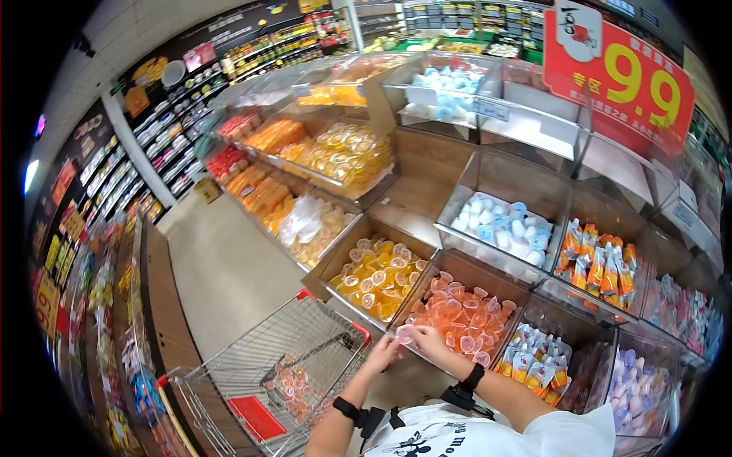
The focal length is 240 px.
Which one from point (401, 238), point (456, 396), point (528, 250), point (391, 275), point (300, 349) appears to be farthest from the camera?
point (300, 349)

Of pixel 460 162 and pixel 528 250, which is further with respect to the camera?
pixel 460 162

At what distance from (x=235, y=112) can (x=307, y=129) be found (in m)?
1.245

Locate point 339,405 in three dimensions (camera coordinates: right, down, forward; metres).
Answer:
(-0.075, 0.325, 0.317)

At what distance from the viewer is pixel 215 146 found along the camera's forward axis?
2105 millimetres

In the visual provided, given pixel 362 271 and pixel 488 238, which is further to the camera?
pixel 362 271

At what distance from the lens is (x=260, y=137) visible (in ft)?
3.643

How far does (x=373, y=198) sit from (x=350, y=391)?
68.1 cm

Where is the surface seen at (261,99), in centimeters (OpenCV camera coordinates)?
(-86.8, -88.6, 136.0)

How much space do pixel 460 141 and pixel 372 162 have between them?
0.318 meters

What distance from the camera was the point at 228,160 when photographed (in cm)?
151.0

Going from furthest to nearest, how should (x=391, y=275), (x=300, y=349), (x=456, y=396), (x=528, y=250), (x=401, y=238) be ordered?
1. (x=300, y=349)
2. (x=401, y=238)
3. (x=391, y=275)
4. (x=528, y=250)
5. (x=456, y=396)

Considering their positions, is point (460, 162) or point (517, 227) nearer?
point (517, 227)

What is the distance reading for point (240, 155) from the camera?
4.826 ft

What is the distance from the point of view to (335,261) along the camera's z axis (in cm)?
80.5

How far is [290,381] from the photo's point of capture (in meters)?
0.809

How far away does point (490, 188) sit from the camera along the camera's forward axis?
30.36 inches

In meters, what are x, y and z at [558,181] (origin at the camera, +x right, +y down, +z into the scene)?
(0.554, -0.127, 0.576)

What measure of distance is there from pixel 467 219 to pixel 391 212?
0.283 m

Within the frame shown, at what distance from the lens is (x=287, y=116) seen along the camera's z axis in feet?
3.802

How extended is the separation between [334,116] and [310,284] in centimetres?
73.4

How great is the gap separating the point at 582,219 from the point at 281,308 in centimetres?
111.3

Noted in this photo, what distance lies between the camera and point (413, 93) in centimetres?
60.2
